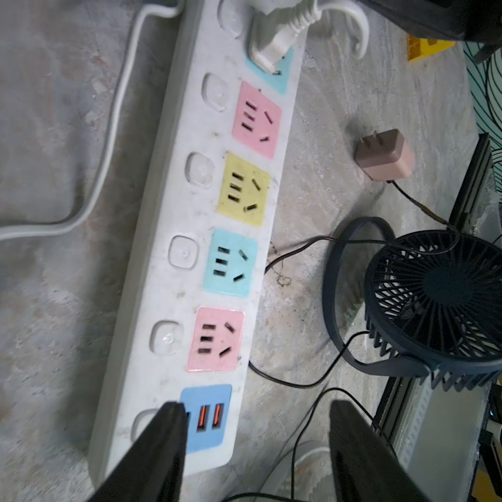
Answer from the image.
Is the gripper's aim off the power strip at pixel <180, 351> by no more than 2.3 centimetres?
Answer:
no
to point at the white plug how must the gripper move in left right and up down
In cm, please.
Answer:
1.1 centimetres to the right and 12.3 centimetres up
